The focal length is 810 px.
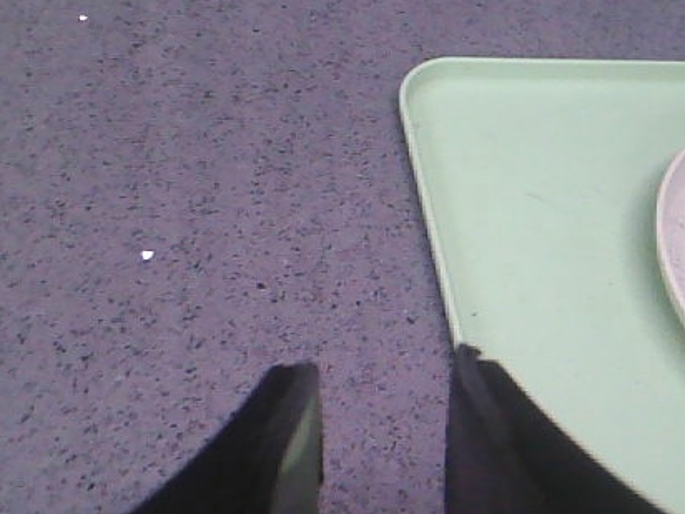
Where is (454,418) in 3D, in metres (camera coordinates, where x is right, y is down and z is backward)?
(0.016, 0.023, -0.118)

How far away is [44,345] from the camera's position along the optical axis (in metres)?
0.31

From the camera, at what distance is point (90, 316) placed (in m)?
0.32

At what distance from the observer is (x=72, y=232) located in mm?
344

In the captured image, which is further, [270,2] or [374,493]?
[270,2]

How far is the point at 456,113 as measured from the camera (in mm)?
412

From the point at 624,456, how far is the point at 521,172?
0.473ft

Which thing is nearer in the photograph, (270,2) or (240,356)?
(240,356)

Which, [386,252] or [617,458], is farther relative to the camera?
[386,252]

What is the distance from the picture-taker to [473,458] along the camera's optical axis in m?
0.10

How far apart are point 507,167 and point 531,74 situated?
2.62 inches

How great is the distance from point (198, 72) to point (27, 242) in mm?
124

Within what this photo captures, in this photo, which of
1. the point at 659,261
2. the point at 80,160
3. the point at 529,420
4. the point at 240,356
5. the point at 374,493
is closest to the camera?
the point at 529,420

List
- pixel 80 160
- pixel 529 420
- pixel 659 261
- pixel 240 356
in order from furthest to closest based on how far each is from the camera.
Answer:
1. pixel 80 160
2. pixel 659 261
3. pixel 240 356
4. pixel 529 420

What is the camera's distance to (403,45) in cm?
44.1

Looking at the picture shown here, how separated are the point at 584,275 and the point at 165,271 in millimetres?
182

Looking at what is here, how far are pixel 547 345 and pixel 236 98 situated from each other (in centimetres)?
19.0

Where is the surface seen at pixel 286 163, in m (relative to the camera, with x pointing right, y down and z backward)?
(-0.026, -0.044, -0.380)

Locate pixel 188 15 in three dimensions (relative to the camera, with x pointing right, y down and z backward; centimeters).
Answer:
(-8.1, -12.7, -43.2)

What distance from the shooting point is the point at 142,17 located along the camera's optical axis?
0.43 m

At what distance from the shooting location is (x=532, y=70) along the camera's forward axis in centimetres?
42.7

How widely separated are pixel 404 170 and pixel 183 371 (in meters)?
0.14

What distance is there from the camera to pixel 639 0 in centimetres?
49.6
